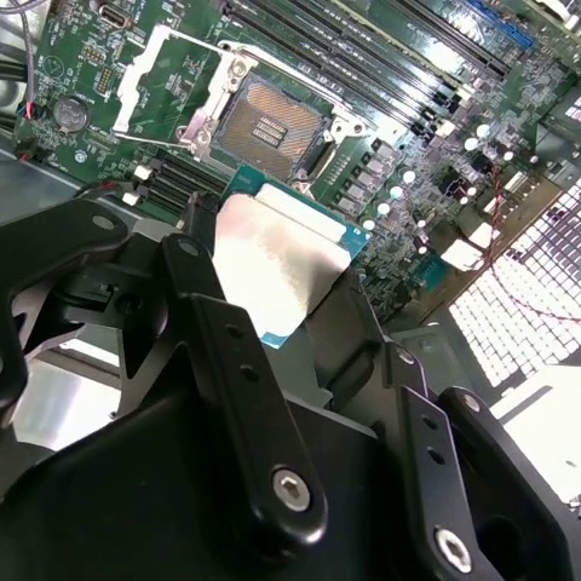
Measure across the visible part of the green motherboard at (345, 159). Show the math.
Real span ~ 31.7 cm
Endpoints: (42, 159), (534, 159)
Span in pixels = 534 - 42 = 492 px
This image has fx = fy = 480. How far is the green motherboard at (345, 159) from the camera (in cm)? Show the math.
Depth = focal length * real span / span in pixels = 480 * 31.7 / 492 = 30.9 cm
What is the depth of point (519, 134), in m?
0.297
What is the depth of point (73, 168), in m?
0.319
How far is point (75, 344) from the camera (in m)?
0.207
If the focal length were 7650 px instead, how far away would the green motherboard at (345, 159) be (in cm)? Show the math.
Depth = focal length * real span / span in pixels = 7650 * 31.7 / 492 = 492.9 cm
